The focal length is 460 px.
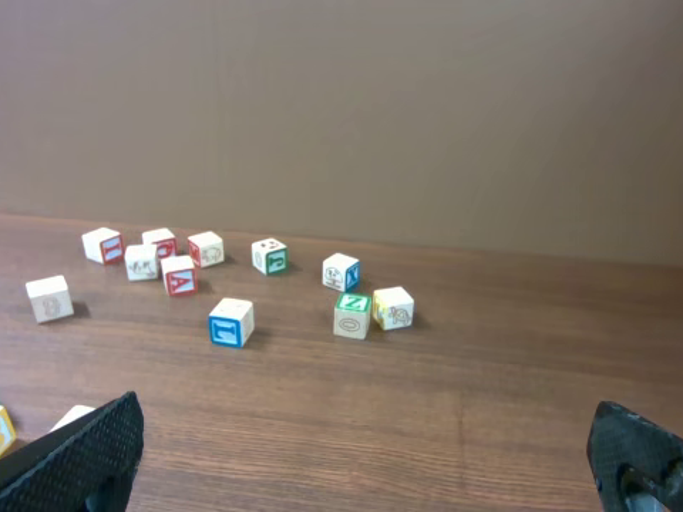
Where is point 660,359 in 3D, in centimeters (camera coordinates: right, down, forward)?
(30.6, 9.9, 42.2)

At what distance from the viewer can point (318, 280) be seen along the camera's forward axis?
0.536 meters

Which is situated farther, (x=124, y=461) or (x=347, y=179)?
(x=347, y=179)

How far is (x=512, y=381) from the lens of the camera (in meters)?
0.387

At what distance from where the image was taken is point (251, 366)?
0.397 m

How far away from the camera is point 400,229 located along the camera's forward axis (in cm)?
63.2

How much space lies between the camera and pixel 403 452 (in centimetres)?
31.8

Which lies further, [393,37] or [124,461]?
[393,37]

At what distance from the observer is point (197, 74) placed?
57.3 cm

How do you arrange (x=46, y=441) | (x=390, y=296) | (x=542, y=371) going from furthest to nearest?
(x=390, y=296) → (x=542, y=371) → (x=46, y=441)

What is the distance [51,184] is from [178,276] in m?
0.310

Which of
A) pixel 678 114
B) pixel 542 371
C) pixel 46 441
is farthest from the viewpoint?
pixel 678 114

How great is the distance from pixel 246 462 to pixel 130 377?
13.5 cm

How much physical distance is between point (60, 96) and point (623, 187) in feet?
2.398

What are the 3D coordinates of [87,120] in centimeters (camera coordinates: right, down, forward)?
(-32.8, -17.6, 61.3)

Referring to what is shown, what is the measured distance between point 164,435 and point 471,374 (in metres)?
0.247

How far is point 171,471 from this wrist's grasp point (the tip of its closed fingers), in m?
0.258

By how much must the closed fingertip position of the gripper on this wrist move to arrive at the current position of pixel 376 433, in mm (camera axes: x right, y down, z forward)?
(21, 94, 239)

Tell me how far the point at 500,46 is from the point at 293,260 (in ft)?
1.154

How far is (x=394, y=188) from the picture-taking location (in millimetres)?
608

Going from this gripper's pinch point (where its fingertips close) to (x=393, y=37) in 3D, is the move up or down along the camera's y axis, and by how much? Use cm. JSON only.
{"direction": "up", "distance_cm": 28.7}

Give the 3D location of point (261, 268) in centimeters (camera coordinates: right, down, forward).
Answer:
(-9.3, 1.4, 54.7)

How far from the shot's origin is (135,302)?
48.2 cm

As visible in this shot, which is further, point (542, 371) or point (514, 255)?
point (514, 255)

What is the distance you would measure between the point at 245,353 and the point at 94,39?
0.436 metres

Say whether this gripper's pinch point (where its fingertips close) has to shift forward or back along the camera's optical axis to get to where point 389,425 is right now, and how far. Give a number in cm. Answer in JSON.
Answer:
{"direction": "forward", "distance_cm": 24.6}

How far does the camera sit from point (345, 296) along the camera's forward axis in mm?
444
